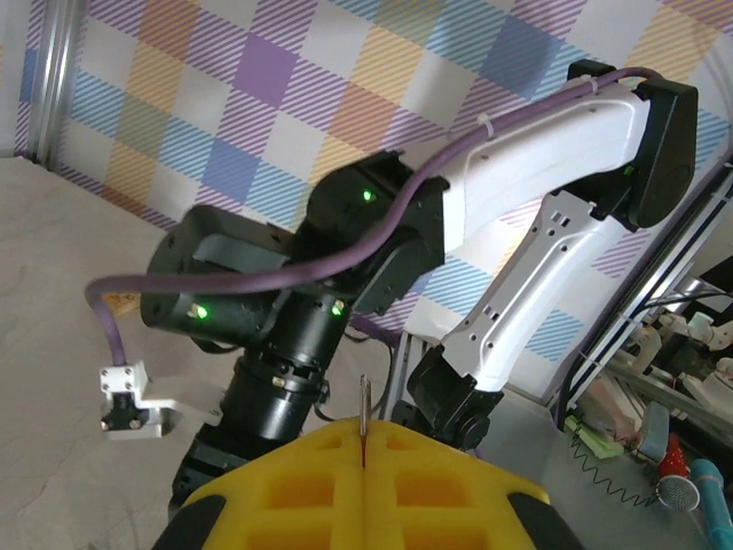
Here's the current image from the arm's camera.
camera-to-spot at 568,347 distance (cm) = 77
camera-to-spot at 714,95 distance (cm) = 63
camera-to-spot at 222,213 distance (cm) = 24
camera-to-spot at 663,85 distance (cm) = 31
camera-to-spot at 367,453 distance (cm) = 8
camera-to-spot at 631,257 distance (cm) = 71
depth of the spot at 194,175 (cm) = 80
